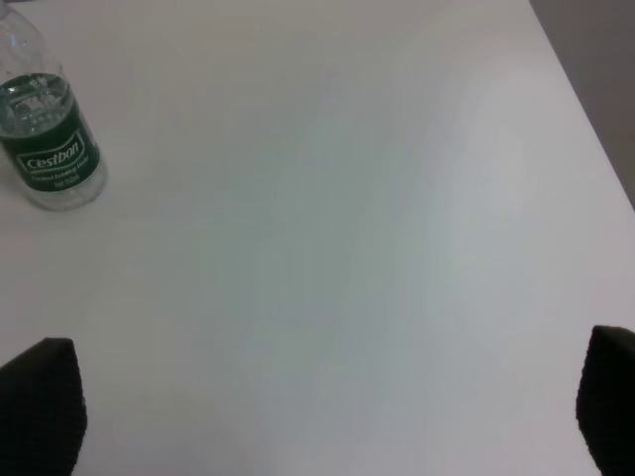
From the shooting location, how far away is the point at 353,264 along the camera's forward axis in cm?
31.4

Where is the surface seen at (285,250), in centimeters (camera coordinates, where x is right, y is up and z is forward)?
(-1.8, -0.7, 31.8)

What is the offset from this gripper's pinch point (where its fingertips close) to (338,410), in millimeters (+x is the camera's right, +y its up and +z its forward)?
(6, -46, 146)

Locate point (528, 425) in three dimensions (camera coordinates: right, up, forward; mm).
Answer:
(91, -82, 265)

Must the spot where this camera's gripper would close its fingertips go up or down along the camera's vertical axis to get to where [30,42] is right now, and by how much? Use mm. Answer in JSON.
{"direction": "up", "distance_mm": 112}

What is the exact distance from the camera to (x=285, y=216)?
332 millimetres

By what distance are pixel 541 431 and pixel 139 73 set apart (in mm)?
319

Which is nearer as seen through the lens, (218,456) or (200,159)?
(218,456)

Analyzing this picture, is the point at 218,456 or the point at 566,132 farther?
the point at 566,132

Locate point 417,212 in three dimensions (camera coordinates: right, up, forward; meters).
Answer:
(0.054, 0.014, 0.337)

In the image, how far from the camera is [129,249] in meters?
0.32

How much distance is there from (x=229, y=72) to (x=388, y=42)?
0.381 feet

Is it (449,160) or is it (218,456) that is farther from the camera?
(449,160)

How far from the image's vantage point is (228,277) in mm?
307

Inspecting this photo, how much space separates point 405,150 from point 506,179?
0.06m

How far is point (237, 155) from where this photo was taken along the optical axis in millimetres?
359

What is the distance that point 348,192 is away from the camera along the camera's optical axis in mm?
345

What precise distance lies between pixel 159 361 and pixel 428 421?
12.3 cm

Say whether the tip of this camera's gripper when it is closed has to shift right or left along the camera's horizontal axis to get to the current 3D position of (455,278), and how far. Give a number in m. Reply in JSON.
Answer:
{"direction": "right", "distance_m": 0.067}

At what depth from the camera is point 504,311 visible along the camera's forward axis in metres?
0.30

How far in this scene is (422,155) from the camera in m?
0.36

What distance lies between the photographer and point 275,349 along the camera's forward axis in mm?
283

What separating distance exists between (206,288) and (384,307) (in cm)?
8.9

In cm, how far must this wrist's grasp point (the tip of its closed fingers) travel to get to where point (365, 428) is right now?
15.2

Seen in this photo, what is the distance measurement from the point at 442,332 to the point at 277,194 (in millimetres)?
120
